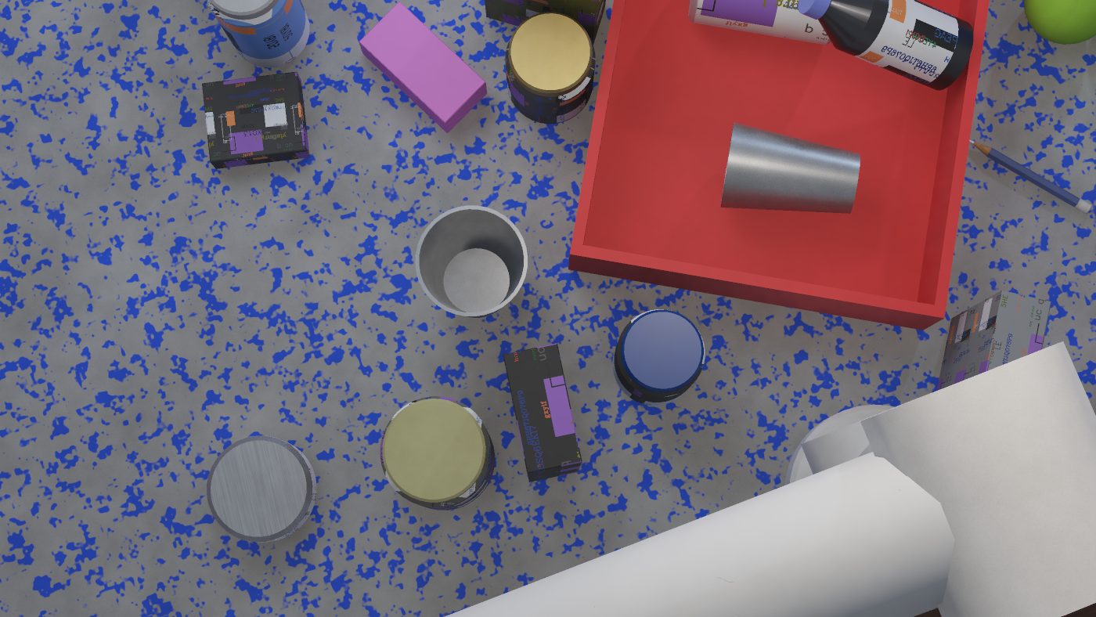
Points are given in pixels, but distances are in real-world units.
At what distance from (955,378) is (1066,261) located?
165 mm

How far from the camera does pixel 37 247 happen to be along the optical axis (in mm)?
1409

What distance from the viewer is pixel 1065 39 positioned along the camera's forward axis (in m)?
1.397

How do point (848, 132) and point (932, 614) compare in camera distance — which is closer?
point (848, 132)

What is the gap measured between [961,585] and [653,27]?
2.427 feet

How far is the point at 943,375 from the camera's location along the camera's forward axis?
1380 mm

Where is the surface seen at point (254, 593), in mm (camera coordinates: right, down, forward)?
(-239, 232, 1370)

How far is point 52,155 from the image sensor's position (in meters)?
1.420

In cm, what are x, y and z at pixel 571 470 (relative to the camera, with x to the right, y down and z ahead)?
(1.9, 12.7, 131.9)

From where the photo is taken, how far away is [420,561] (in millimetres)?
1374

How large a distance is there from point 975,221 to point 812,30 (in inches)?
8.37

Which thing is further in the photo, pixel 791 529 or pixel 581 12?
pixel 581 12

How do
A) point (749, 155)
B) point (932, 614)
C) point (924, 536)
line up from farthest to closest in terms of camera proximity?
point (932, 614)
point (749, 155)
point (924, 536)

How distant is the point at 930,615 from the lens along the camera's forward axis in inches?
82.58

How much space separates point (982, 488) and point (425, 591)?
67.1 centimetres

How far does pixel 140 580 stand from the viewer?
1371 millimetres

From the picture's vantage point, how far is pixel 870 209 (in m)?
1.413
